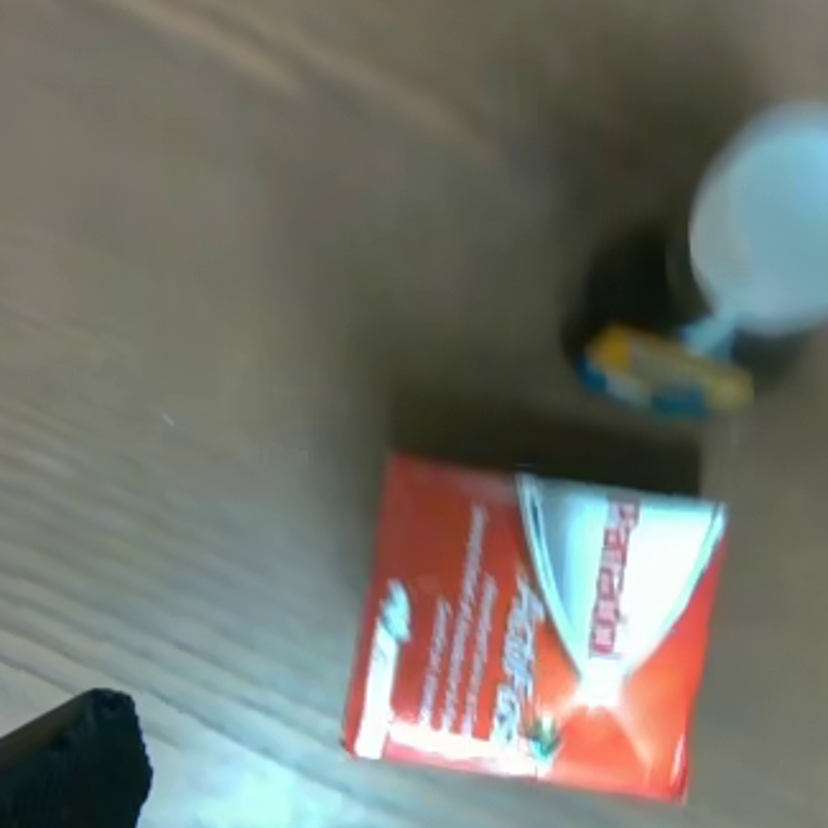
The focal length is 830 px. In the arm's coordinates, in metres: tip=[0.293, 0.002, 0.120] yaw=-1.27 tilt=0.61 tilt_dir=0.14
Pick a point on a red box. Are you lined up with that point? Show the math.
Red box: at (543, 625)
Spot straight below the gripper: (463, 643)
Gap right in the image ≈ 0.019 m
Gap up in the image ≈ 0.005 m
Image right, in the arm's axes = (cos(yaw), sin(yaw)) = (cos(-1.27), sin(-1.27)) = (0.296, -0.955)
Image up, in the arm's axes = (-sin(yaw), cos(yaw)) = (0.955, 0.296)
Move = gap right × image right + gap up × image up = 0.019 × (0.296, -0.955) + 0.005 × (0.955, 0.296) = (0.010, -0.017) m
New position = tip + move = (0.293, 0.002) + (0.010, -0.017) = (0.303, -0.015) m
Distance to move = √(0.010² + (-0.017)²) = 0.01972 m
Lined up (within 0.02 m)? 0.01972 < 0.02, so yes
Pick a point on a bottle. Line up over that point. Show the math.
Bottle: at (791, 220)
Spot straight below the gripper: (463, 643)
Gap right in the image ≈ 0.046 m
Gap up in the image ≈ 0.073 m
Image right, in the arm's axes = (cos(yaw), sin(yaw)) = (cos(-1.27), sin(-1.27)) = (0.296, -0.955)
Image up, in the arm's axes = (-sin(yaw), cos(yaw)) = (0.955, 0.296)
Move = gap right × image right + gap up × image up = 0.046 × (0.296, -0.955) + 0.073 × (0.955, 0.296) = (0.083, -0.022) m
New position = tip + move = (0.293, 0.002) + (0.083, -0.022) = (0.376, -0.020) m
Distance to move = √(0.083² + (-0.022)²) = 0.086 m
Lined up before moving (within 0.02 m)? 0.086 ≥ 0.02, so no
